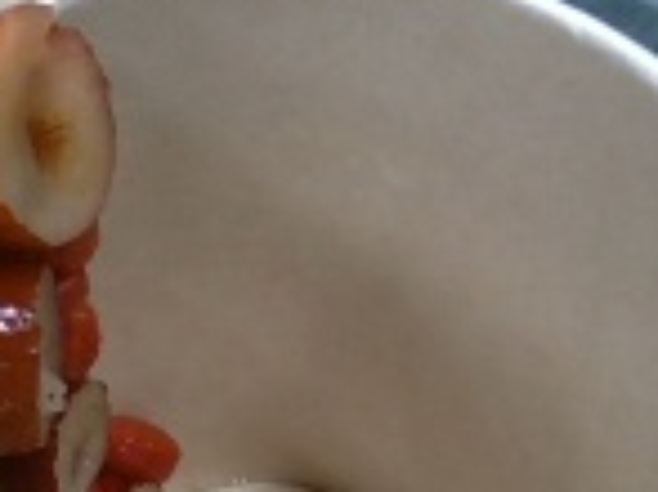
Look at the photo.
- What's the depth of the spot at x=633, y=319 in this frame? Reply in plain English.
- Looks like 9.5 cm.
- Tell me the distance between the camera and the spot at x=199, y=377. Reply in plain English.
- Looks like 14.5 cm.
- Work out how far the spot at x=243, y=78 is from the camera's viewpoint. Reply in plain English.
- Maybe 10.2 cm.
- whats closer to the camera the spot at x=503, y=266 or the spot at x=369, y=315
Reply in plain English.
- I'd say the spot at x=503, y=266.
